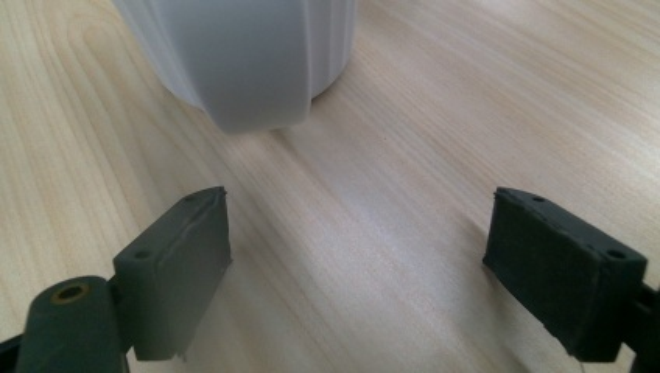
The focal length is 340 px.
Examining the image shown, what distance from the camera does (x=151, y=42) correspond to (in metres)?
0.102

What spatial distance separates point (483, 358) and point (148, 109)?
14.2 cm

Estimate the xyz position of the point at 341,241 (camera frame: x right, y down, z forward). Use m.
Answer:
(0.004, 0.017, 0.106)

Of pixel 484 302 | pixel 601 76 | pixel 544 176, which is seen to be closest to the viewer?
pixel 484 302

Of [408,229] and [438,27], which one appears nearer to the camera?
[408,229]

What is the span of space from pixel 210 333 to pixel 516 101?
13.6cm

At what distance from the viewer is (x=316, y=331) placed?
0.306 ft

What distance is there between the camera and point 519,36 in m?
0.152

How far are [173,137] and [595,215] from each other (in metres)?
0.149

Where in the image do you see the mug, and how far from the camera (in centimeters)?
(234,39), 5.0 centimeters

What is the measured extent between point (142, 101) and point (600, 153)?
0.174 meters

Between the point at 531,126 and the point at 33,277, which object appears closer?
the point at 33,277

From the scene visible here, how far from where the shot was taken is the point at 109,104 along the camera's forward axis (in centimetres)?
13.4

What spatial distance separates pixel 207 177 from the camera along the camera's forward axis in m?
0.117

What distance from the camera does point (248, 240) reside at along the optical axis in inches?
4.18

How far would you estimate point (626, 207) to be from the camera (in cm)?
11.1

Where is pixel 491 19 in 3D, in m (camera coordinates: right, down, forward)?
(0.076, -0.079, 0.158)

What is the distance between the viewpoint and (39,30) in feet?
0.510
